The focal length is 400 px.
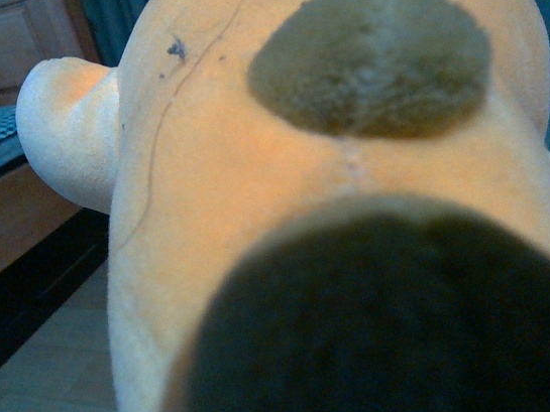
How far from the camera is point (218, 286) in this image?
2.36 inches

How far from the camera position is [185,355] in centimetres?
6.0

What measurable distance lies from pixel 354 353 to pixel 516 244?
0.030 meters

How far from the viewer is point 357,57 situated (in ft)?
0.223

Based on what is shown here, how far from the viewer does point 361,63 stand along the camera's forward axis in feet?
0.221

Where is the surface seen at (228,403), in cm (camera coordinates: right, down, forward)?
(-0.6, 2.7, 5.5)

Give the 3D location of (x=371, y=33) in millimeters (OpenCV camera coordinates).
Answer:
(17, -30, 71)

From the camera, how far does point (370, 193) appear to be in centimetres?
6.3

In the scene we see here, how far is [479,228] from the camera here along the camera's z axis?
6.2 centimetres

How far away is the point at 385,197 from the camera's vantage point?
6.3 centimetres

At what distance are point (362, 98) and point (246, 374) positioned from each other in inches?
1.82

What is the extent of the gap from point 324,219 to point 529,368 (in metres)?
0.034

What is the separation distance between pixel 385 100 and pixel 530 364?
0.142ft

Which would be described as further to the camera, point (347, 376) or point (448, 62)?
point (448, 62)

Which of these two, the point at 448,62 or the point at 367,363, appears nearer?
the point at 367,363

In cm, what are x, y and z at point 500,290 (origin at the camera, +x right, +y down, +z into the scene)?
(3.2, 1.2, 5.8)

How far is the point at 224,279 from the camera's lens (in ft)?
0.197

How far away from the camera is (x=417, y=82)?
6.8 centimetres

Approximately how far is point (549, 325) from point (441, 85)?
0.042 m

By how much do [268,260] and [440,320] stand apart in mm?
25
